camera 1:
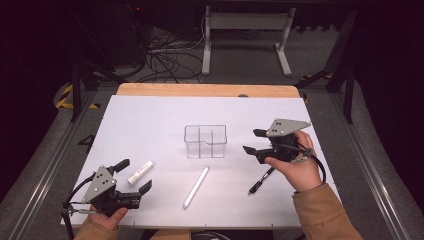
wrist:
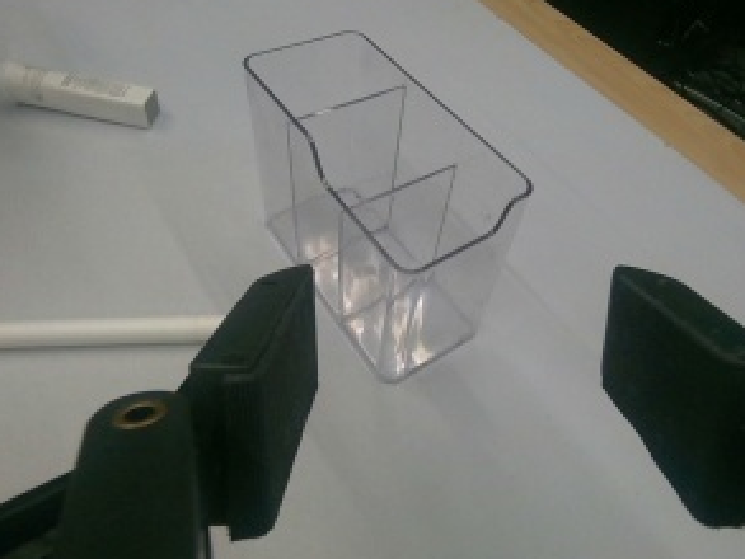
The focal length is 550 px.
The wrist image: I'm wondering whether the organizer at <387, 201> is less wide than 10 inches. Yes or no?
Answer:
Yes
